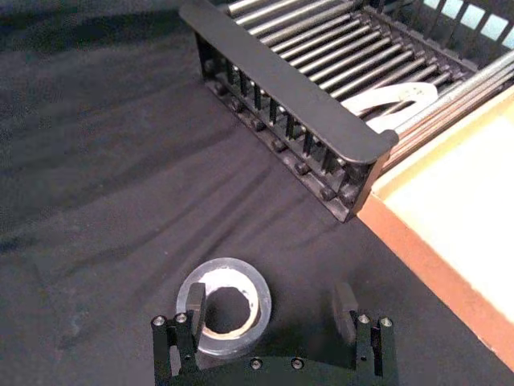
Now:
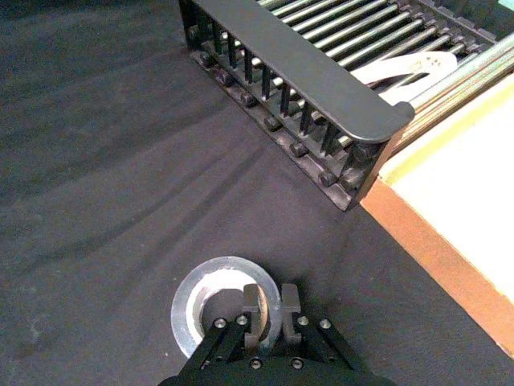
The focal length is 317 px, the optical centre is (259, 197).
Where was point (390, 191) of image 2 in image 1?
[381, 205]
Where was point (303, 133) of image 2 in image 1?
[306, 154]
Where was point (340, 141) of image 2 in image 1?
[338, 160]
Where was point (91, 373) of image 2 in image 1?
[124, 361]
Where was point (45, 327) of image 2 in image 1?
[84, 323]
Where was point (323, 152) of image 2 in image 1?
[323, 170]
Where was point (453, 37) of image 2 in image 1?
[440, 66]
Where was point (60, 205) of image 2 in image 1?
[94, 217]
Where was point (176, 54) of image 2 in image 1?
[193, 84]
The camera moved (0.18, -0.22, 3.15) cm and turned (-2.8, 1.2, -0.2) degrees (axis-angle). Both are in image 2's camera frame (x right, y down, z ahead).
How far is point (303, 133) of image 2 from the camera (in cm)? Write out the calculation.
Same point in image 1: (306, 154)
Lens distortion: small
Without the rotation = (306, 154) rotated by (2.8, -1.2, 0.2) degrees = (300, 138)
Parallax in y = 138 - 133 = 5 px, too small to triangulate
Depth ≈ 22.8 cm
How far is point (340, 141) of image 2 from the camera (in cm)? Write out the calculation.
Same point in image 1: (338, 160)
Lens distortion: small
Without the rotation = (338, 160) rotated by (2.8, -1.2, 0.2) degrees = (332, 145)
Parallax in x = 332 - 340 = -8 px, too small to triangulate
Depth ≈ 22.7 cm
